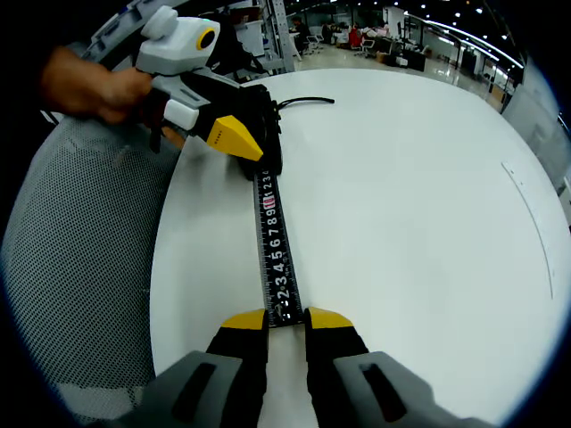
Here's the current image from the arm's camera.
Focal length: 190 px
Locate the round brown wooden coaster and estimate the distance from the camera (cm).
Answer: no round brown wooden coaster in this image
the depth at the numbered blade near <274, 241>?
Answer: 14.2 centimetres
